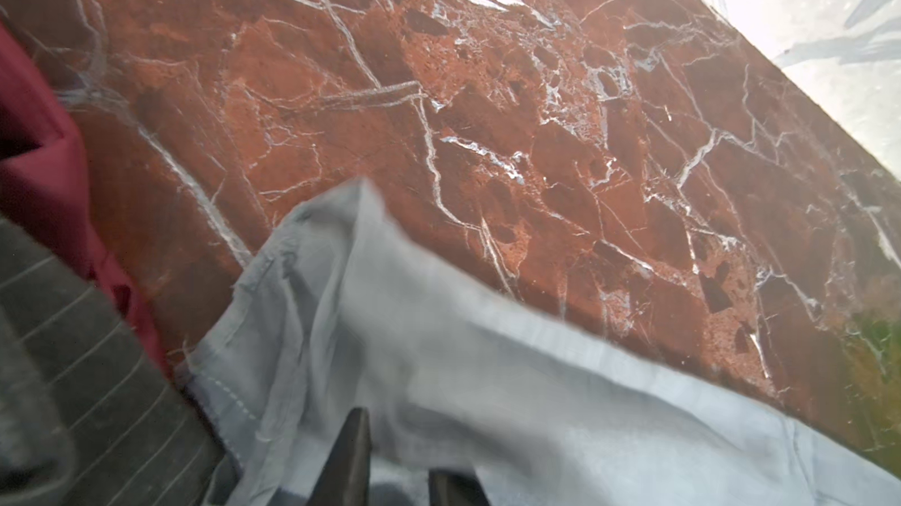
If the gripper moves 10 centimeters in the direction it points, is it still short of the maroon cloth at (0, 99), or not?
nope
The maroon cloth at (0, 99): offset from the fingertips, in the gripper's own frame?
0.111 meters left; 0.067 meters up; 0.049 meters forward
